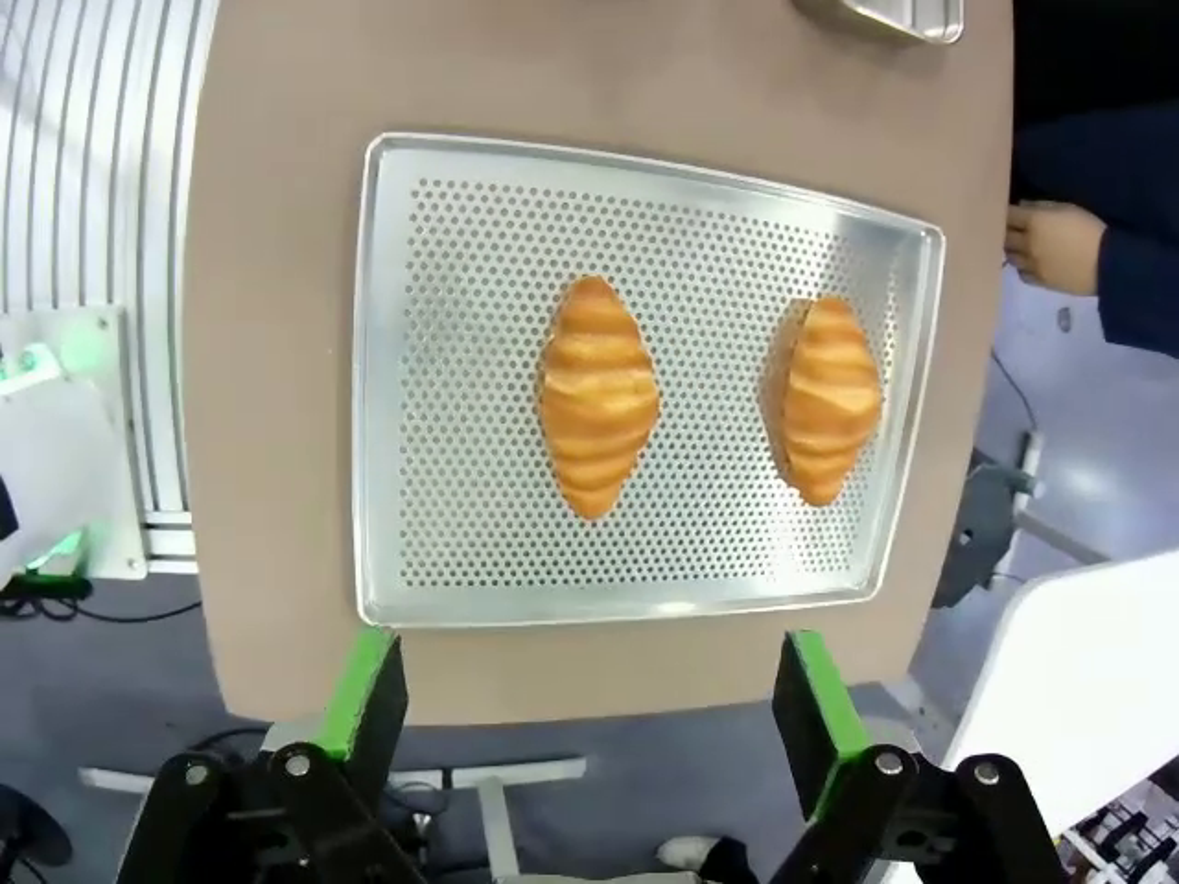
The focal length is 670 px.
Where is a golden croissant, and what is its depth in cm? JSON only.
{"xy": [599, 395], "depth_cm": 37.2}
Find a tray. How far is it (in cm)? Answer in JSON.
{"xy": [481, 229], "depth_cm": 37.4}
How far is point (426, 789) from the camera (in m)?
1.555
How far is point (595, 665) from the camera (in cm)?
48.3
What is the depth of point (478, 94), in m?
0.350
